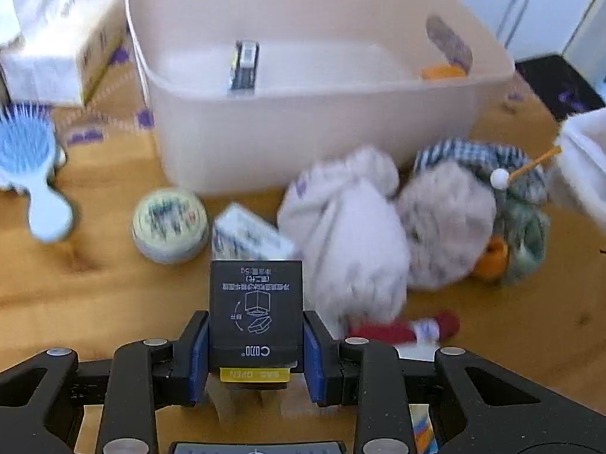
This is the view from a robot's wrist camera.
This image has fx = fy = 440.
Moving the blue hairbrush over to the small black box @ (256, 311) requires a horizontal shift in the frame to the right.
Since the blue hairbrush won't move, the round tin @ (170, 226) must go to the left in the image to meet it.
the depth move for the small black box @ (256, 311) to reach the small carton @ (249, 237), relative to the camera, is farther
Looking at the image, the blue hairbrush is positioned relative to the small black box @ (256, 311) in this vertical direction: up.
If the blue hairbrush were picked up and set down at the small carton @ (249, 237), it would have traveled across the image to the right.
The vertical direction in the picture that takes the small carton @ (249, 237) to the small black box @ (256, 311) is down.
Considering only the image's vertical axis, the way the small black box @ (256, 311) lies from the round tin @ (170, 226) is down.
